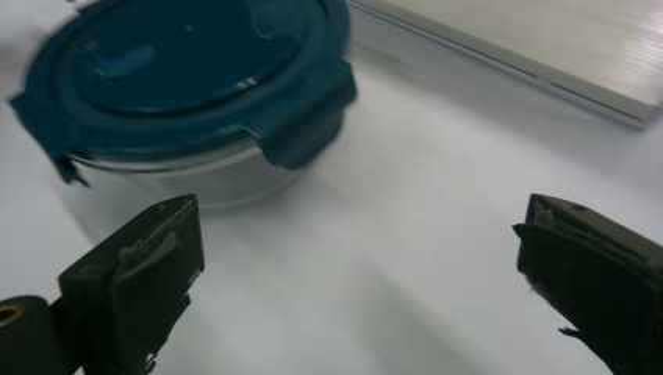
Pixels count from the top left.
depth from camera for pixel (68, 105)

Approx. 0.135 m

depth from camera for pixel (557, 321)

Approx. 0.139 m

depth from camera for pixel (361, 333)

Approx. 0.142 m

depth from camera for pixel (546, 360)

Approx. 0.131 m

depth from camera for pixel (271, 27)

Approx. 0.147 m

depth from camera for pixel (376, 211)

Approx. 0.174 m

